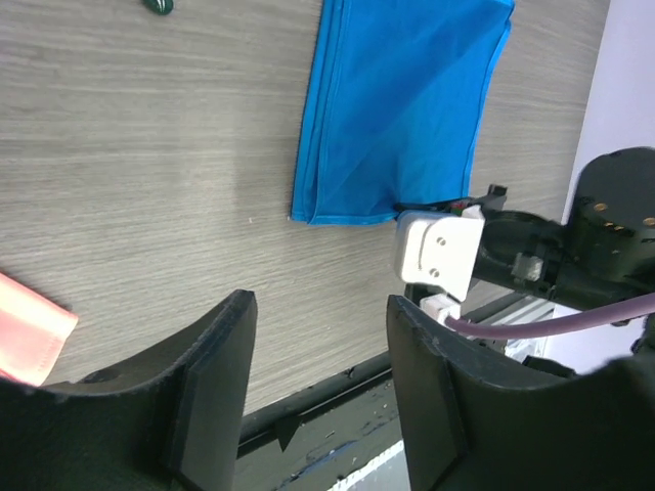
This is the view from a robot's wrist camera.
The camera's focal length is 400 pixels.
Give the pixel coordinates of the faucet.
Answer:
Not in the image.
Find a white rounded block and give the pixel.
Answer:
(439, 247)
